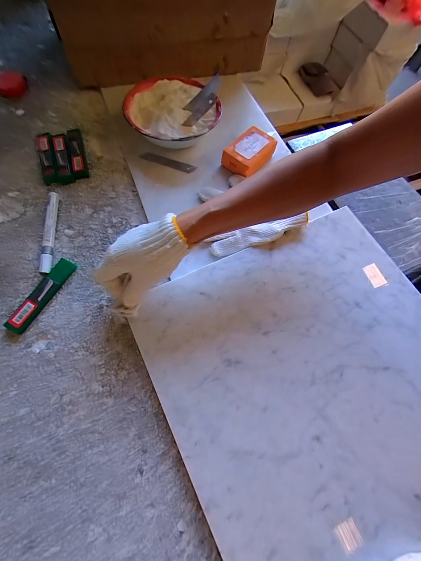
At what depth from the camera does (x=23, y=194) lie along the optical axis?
1.320 ft

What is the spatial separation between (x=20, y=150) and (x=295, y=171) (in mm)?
483

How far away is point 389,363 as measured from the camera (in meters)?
0.312

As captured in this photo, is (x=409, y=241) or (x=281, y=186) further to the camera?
(x=409, y=241)

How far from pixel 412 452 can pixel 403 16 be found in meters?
1.751

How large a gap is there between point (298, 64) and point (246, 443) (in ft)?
5.838

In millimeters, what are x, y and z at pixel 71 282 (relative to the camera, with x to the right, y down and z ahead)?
(-204, 3, 344)

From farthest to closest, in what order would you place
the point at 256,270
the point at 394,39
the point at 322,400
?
the point at 394,39 → the point at 256,270 → the point at 322,400

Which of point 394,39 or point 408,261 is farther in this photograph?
point 394,39

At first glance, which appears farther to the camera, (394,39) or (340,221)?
(394,39)

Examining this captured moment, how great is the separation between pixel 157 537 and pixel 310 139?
901 mm

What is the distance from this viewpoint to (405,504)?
0.840 ft

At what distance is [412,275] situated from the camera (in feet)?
1.496

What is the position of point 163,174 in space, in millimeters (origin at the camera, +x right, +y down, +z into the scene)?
(-84, -188, 413)

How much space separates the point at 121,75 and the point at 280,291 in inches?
20.72

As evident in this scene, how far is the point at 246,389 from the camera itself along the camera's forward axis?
0.286 m

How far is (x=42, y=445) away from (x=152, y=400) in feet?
0.423

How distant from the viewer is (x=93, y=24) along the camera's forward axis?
37.3 cm

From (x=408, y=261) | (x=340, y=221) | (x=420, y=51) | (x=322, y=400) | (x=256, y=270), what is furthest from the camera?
(x=420, y=51)

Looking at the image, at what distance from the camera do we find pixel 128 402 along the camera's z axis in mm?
290

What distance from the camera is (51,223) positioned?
14.23 inches

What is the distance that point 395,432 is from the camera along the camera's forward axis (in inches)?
11.09

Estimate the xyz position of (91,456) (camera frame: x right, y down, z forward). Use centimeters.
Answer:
(-13.7, 20.2, 26.8)
